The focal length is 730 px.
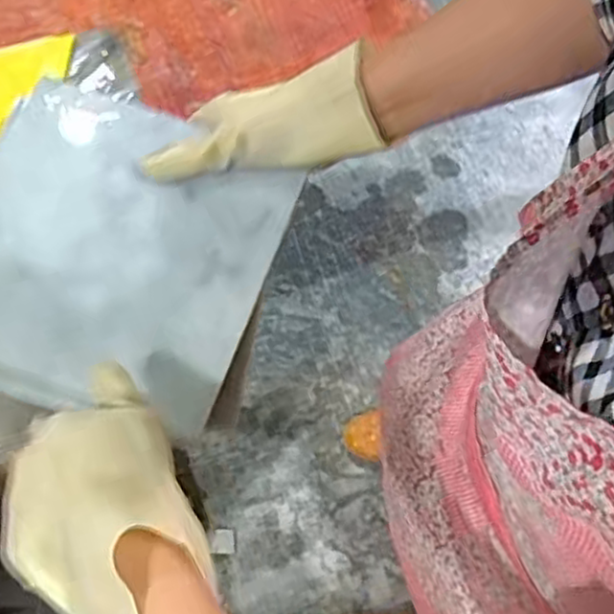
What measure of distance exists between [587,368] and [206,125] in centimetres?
29.5

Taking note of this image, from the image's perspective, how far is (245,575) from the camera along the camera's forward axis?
1.153m

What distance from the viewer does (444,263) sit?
138.3 centimetres

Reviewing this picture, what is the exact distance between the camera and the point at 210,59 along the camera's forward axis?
121.7 centimetres

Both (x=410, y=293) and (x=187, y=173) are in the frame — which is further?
(x=410, y=293)

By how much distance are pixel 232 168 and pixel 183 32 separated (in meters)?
0.874

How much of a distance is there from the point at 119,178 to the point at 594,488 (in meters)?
0.346

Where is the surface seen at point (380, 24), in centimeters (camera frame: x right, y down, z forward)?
(12.7, -48.9, 127.4)

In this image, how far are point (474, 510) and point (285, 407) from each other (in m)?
0.771

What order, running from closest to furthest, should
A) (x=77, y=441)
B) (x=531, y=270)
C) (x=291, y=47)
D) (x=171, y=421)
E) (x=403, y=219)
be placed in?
(x=531, y=270)
(x=77, y=441)
(x=171, y=421)
(x=291, y=47)
(x=403, y=219)

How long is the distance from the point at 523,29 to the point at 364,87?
9.9 centimetres

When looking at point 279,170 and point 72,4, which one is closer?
point 279,170

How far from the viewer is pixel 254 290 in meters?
0.456

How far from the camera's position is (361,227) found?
1.369m

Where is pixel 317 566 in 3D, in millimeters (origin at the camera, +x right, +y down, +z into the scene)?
(17, 418, 1162)

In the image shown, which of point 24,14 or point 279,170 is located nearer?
point 279,170

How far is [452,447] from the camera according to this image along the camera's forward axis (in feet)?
1.723

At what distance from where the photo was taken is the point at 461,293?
4.517 feet

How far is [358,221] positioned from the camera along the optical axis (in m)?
1.366

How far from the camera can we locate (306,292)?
133.3 cm

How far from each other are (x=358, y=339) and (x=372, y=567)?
389mm

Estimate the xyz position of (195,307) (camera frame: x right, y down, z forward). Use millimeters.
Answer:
(-68, 0, 442)

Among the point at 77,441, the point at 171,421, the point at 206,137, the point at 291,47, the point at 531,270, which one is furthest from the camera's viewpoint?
the point at 291,47
